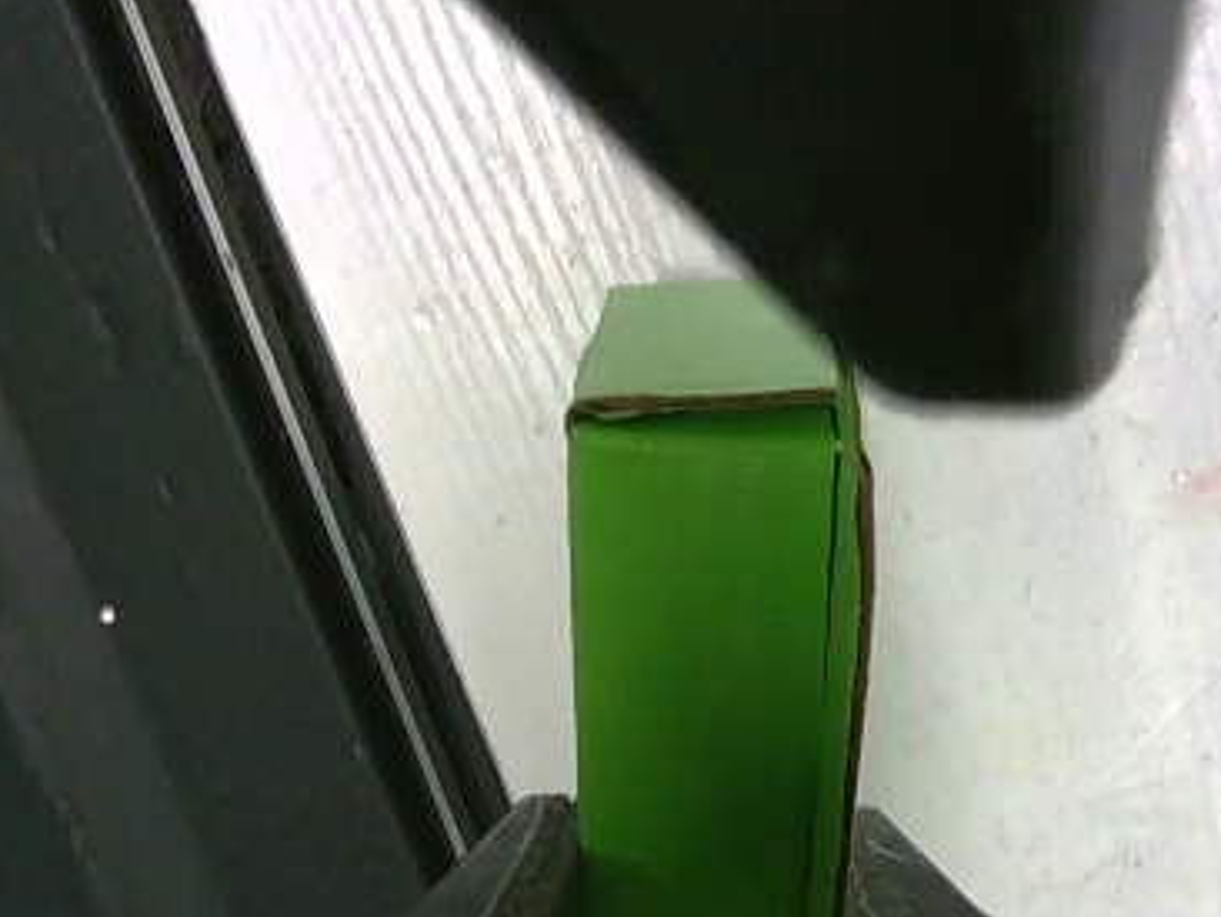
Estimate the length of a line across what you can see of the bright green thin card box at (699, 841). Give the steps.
Actual size ≈ 2.5 cm
Edge pixels: (582, 841), (845, 841)
Size in pixels = 845 − 582 = 263 px
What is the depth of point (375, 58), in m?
0.195
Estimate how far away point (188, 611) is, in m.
0.226
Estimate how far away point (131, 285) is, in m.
0.209
